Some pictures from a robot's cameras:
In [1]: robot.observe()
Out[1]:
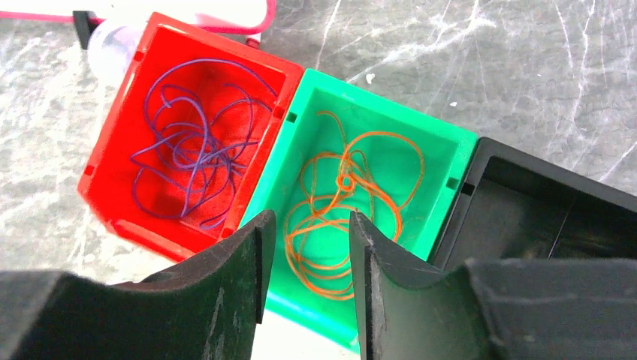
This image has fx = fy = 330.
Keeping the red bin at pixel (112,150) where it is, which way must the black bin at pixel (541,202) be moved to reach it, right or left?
Left

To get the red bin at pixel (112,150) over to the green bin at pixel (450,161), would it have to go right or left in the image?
Right

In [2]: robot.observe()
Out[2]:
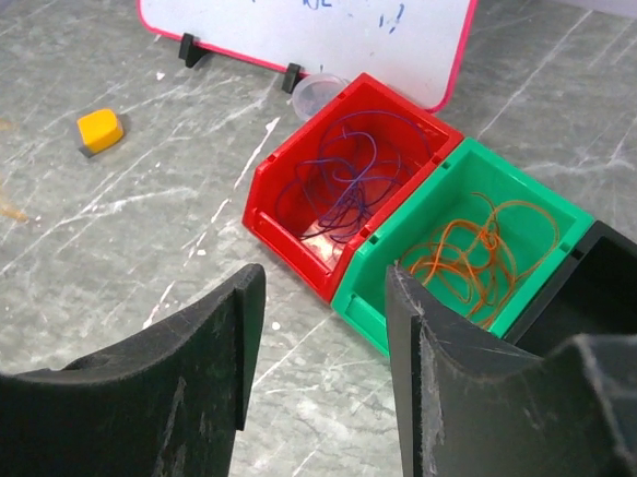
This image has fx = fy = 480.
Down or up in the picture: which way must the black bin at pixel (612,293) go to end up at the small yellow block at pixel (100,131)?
Up

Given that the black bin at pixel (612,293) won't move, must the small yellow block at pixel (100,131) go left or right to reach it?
Right

